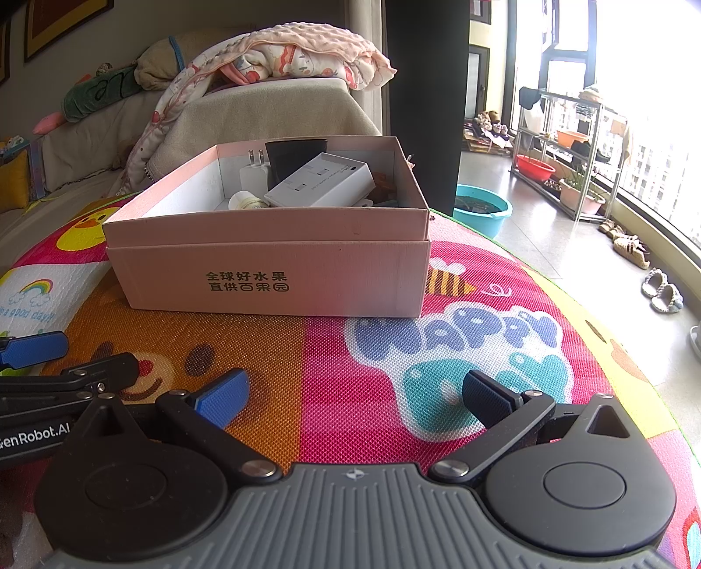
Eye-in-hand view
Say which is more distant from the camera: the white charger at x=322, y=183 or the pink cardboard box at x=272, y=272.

the white charger

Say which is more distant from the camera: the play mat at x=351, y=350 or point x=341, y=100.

point x=341, y=100

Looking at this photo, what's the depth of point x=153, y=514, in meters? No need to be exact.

0.04m

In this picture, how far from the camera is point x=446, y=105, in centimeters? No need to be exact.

84cm

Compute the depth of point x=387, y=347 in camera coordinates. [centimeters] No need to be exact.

17cm

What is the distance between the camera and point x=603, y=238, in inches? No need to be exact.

58in

